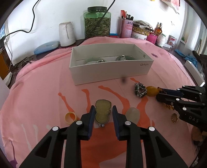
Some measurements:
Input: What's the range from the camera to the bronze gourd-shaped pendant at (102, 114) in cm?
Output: 12.3 cm
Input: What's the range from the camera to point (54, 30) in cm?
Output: 25.7 cm
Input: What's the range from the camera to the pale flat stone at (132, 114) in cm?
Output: 12.3 cm
